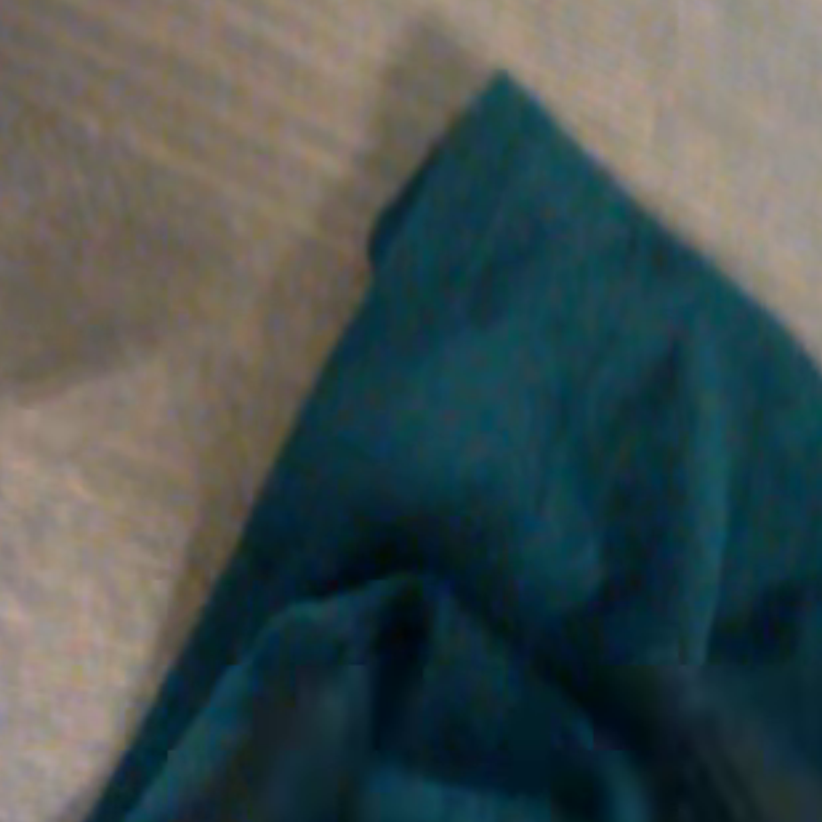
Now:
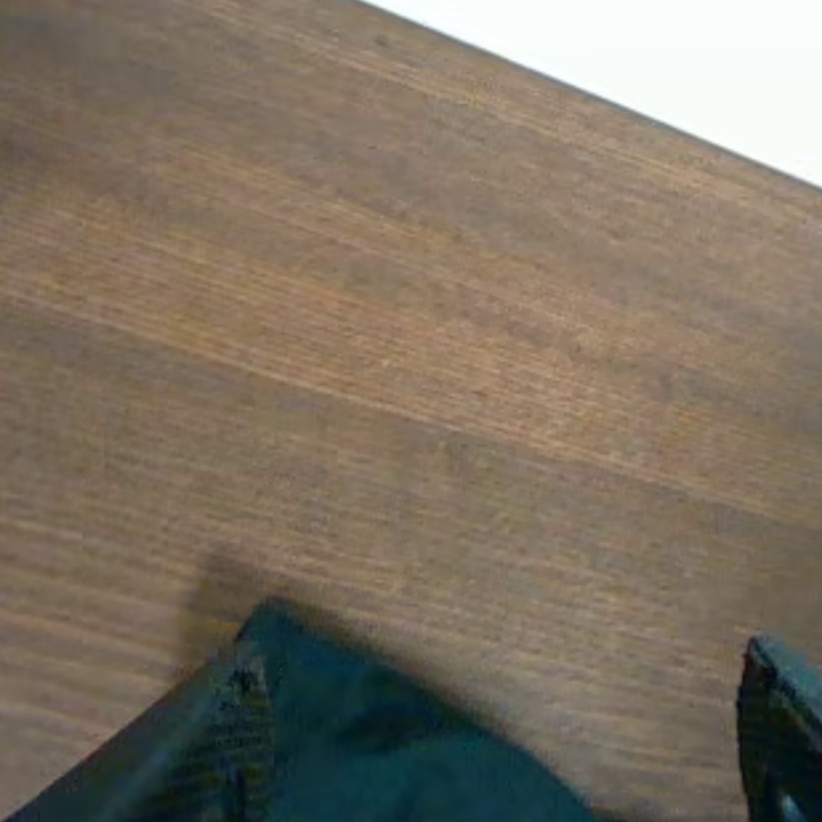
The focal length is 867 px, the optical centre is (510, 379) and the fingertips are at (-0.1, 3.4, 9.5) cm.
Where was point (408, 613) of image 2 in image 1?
[656, 169]
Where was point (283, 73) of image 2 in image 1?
out of view
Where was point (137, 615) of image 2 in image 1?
[323, 73]
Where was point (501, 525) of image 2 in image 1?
[774, 84]
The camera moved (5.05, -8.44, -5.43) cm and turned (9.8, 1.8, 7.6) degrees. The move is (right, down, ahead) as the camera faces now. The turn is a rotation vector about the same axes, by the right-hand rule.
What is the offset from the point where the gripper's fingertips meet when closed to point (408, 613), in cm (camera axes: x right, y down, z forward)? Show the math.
Match in image 1: (656, 169)
Lens distortion: small
With the camera's turn undone = (656, 169) rotated by (-9.8, -1.8, -7.6) degrees = (606, 306)
Parallax in y = 306 - 613 = -307 px
Pixels from centre = 306 - 379 = -73 px
Depth = (focal length * move down - pixels from centre * move ahead) / parallax = (867 * (-8.44) - (-73) * (-5.43)) / (-307) = (-7317.48 - 396.39) / (-307) = -7713.87 / (-307) = 25.1 cm
Right of the camera = (x - centre x) * depth / focal length = (408 - 510) * 25.1 / 867 = -3.0 cm
Down from the camera = (y - centre y) * depth / focal length = (613 - 379) * 25.1 / 867 = 6.8 cm
Offset = (right, down, depth) - fingertips = (-3.0, 6.8, 25.1) - (-0.1, 3.4, 9.5) = (-2.9, 3.4, 15.6) cm
Between the fingers? no
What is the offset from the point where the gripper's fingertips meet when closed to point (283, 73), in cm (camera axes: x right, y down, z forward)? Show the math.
Match in image 1: out of view, so can't triangulate
Depth ~ 28.8 cm
Right of the camera = (x - centre x) * depth / focal length = (283 - 510) * 28.8 / 867 = -7.5 cm
Down from the camera = (y - centre y) * depth / focal length = (73 - 379) * 28.8 / 867 = -10.2 cm
Offset = (right, down, depth) - fingertips = (-7.5, -10.2, 28.8) - (-0.1, 3.4, 9.5) = (-7.4, -13.6, 19.3) cm
Between the fingers? no
